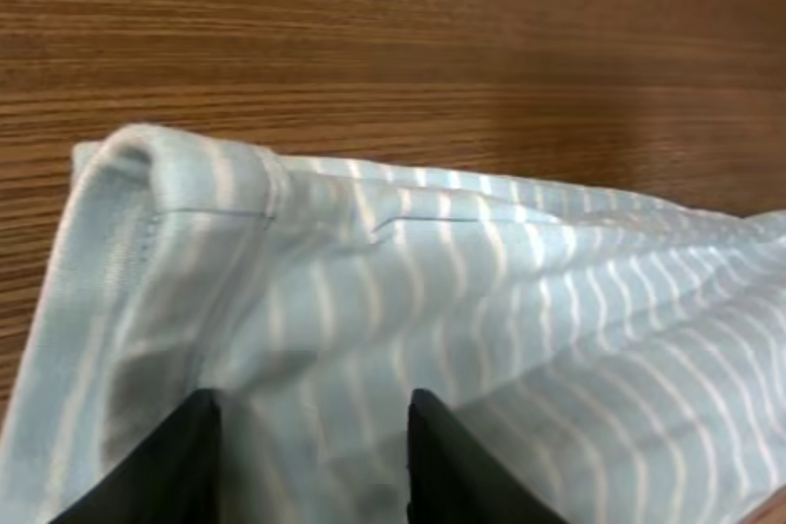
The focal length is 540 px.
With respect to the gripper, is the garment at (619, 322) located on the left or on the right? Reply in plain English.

The garment is positioned to the gripper's right.

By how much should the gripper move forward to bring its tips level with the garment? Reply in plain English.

The fingertips would come level with the garment after a forward move of 2.1 inches.

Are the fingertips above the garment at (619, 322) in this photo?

No.

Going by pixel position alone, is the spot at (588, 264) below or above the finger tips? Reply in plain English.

The spot at (588, 264) appears above the finger tips in the picture.

